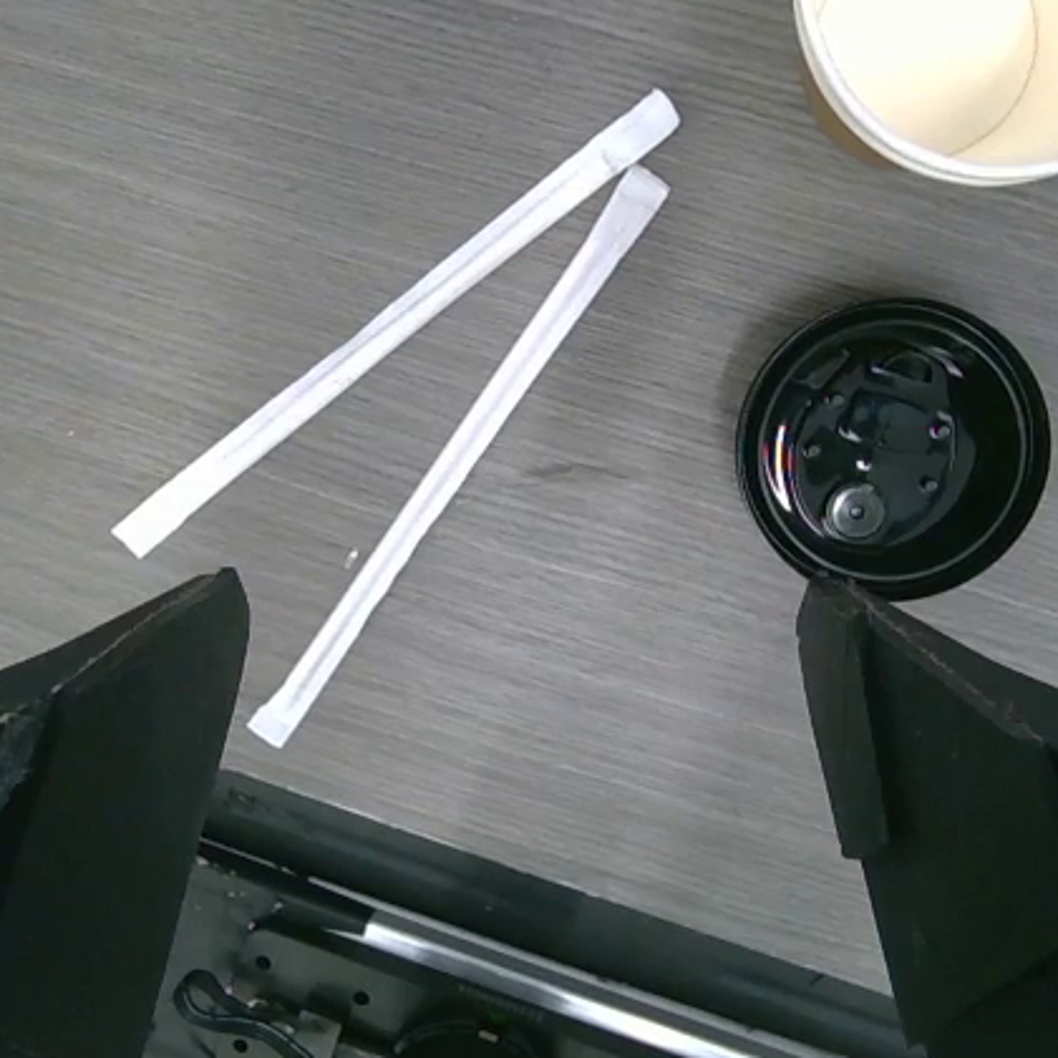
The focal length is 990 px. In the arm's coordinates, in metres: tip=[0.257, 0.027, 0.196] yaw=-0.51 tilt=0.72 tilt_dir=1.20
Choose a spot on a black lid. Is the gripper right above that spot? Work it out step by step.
Black lid: pixel (895, 424)
Where the gripper would land: (601, 445)
Error right in the image ≈ 0.092 m
Error up in the image ≈ 0.010 m
Image right, in the arm's axes = (cos(yaw), sin(yaw)) = (cos(-0.51), sin(-0.51)) = (0.873, -0.488)
Image up, in the arm's axes = (-sin(yaw), cos(yaw)) = (0.488, 0.873)
Move = error right · image right + error up · image up = 0.092 · (0.873, -0.488) + 0.010 · (0.488, 0.873) = (0.085, -0.036) m
Goal = tip + move = (0.257, 0.027) + (0.085, -0.036) = (0.342, -0.009) m
Length of the move = √(0.085² + (-0.036)²) = 0.092 m
Lined up (within 0.02 m)? 0.092 ≥ 0.02, so no
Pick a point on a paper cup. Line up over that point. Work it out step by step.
Paper cup: pixel (1001, 28)
Where the gripper would land: (601, 445)
Error right in the image ≈ 0.113 m
Error up in the image ≈ 0.124 m
Image right, in the arm's axes = (cos(yaw), sin(yaw)) = (cos(-0.51), sin(-0.51)) = (0.873, -0.488)
Image up, in the arm's axes = (-sin(yaw), cos(yaw)) = (0.488, 0.873)
Move = error right · image right + error up · image up = 0.113 · (0.873, -0.488) + 0.124 · (0.488, 0.873) = (0.159, 0.053) m
Goal = tip + move = (0.257, 0.027) + (0.159, 0.053) = (0.416, 0.080) m
Length of the move = √(0.159² + 0.053²) = 0.168 m
Lined up to begin with (within 0.02 m)? 0.168 ≥ 0.02, so no
